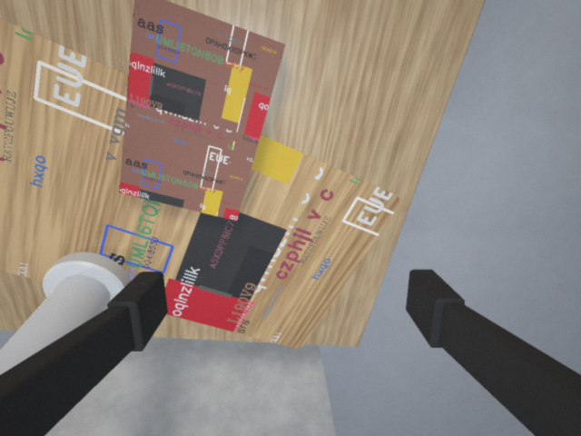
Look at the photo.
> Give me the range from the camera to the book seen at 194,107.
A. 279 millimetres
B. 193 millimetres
A. 279 millimetres
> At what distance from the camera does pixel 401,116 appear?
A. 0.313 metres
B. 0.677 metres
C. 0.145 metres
A. 0.313 metres
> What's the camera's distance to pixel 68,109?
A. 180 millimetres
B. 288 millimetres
B. 288 millimetres
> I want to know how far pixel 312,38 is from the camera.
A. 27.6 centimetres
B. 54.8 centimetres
A. 27.6 centimetres
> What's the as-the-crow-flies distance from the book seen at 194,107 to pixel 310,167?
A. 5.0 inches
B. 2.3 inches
A. 5.0 inches
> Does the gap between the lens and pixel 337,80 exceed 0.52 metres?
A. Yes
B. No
B. No
